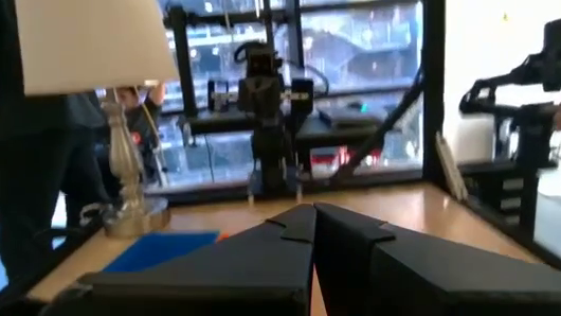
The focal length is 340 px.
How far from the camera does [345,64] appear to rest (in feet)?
9.947

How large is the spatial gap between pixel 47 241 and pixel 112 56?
0.365m

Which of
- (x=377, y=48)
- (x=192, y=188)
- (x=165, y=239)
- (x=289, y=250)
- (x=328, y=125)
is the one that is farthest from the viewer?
(x=377, y=48)

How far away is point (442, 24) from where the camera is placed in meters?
0.709

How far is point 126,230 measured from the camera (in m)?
0.657

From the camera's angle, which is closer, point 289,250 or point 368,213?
point 289,250

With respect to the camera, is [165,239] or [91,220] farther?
[91,220]

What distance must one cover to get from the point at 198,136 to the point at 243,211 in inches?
22.41

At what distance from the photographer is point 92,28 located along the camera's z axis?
546 millimetres

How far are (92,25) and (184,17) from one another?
751 millimetres

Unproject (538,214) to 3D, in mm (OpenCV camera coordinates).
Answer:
(628, 138, 823)

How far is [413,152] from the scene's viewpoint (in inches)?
33.77

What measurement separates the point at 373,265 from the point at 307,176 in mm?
797

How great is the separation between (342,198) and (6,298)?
60.1cm

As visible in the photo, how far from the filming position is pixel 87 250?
2.016ft

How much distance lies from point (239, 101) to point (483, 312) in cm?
59.7

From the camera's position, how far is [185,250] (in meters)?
0.488

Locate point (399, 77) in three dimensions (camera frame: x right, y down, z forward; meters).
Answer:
(1.057, -0.709, 3.035)

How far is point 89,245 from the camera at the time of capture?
0.639 m

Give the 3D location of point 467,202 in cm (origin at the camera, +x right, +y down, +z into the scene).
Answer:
(36.9, 8.7, 67.0)

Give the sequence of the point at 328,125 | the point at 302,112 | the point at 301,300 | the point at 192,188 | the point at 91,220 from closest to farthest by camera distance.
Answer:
the point at 301,300, the point at 302,112, the point at 91,220, the point at 192,188, the point at 328,125

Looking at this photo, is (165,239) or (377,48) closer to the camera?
(165,239)

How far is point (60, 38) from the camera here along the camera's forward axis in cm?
53.5
